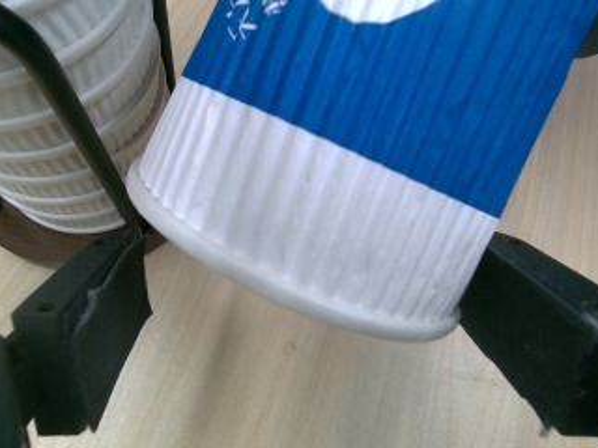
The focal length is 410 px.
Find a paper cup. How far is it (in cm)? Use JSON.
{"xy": [327, 170], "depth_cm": 6.4}
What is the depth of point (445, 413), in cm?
16.9
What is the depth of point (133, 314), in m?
0.087
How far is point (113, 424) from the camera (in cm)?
15.8
